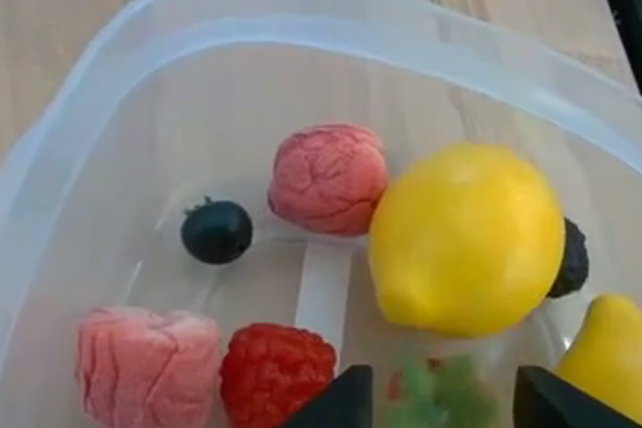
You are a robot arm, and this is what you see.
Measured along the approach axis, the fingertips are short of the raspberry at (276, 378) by 1.2 centimetres.
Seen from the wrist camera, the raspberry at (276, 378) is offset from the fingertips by 3.3 centimetres left.
